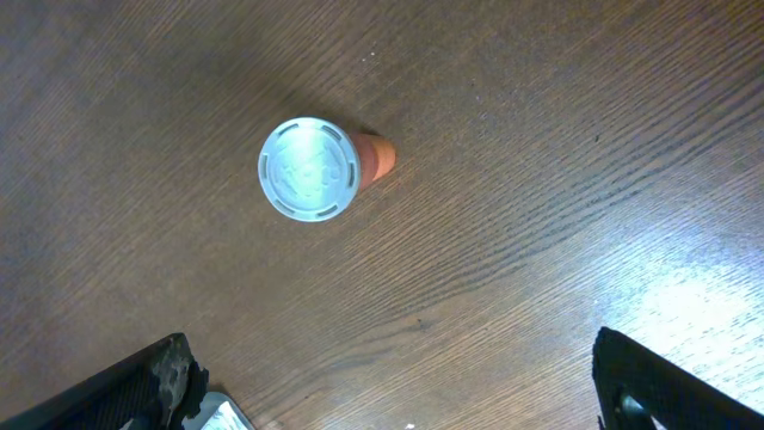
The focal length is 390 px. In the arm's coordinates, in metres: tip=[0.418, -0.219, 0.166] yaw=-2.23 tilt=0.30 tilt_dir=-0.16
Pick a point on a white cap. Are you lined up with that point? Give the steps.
White cap: pixel (308, 165)
Going straight down, the gripper lands at: (417, 224)
Error right in the picture ≈ -0.029 m
Error up in the picture ≈ 0.045 m
Picture right, in the arm's axes = (cos(yaw), sin(yaw)) = (cos(-2.23), sin(-2.23)) = (-0.612, -0.790)
Picture up, in the arm's axes = (-sin(yaw), cos(yaw)) = (0.790, -0.612)
Move = error right × picture right + error up × picture up = -0.029 × (-0.612, -0.790) + 0.045 × (0.790, -0.612) = (0.053, -0.005) m
Target = tip + move = (0.418, -0.219) + (0.053, -0.005) = (0.471, -0.224) m
Distance to move = √(0.053² + (-0.005)²) = 0.053 m
Lined up (within 0.02 m)? 0.053 ≥ 0.02, so no
